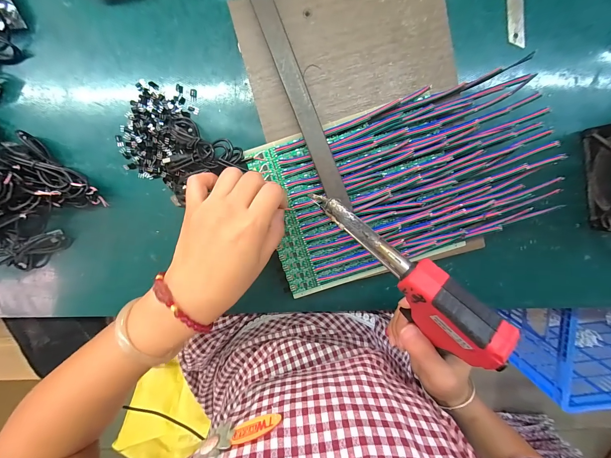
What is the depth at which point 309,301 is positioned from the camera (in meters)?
0.326

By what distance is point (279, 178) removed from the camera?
274 millimetres

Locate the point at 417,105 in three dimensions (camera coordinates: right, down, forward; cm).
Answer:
(11.0, -12.1, 26.0)

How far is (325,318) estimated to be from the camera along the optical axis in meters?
0.363

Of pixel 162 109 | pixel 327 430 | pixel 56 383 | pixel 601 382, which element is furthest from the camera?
pixel 601 382

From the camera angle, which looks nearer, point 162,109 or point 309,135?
point 309,135

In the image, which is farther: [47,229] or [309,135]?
[47,229]

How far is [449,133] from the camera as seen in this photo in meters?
0.258

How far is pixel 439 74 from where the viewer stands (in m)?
0.262

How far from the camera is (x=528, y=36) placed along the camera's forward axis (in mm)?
285

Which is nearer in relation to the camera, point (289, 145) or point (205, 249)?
point (205, 249)

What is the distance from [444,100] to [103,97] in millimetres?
358

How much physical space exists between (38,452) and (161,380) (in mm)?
780

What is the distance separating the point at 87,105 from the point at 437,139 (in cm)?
37.2

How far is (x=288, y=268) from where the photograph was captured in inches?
11.32

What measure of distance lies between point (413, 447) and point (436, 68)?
12.91 inches

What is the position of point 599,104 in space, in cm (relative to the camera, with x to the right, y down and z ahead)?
(33.4, -14.1, 29.9)

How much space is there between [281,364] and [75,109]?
14.51 inches

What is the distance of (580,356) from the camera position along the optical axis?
2.902 ft

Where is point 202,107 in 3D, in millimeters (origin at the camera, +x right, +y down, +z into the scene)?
(-114, -134, 293)

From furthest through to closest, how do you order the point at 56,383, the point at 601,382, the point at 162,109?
the point at 601,382, the point at 162,109, the point at 56,383

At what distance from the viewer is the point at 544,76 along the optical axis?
0.294m

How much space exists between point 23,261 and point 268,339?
0.987 feet
